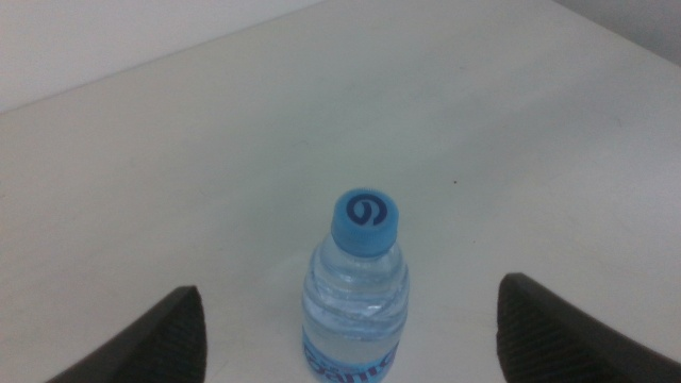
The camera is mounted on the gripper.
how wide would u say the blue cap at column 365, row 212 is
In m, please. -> 0.030 m
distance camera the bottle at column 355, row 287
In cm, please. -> 25.1 cm
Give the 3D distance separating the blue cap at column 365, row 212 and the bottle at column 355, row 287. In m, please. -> 0.047 m
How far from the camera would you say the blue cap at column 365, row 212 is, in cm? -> 22.8 cm
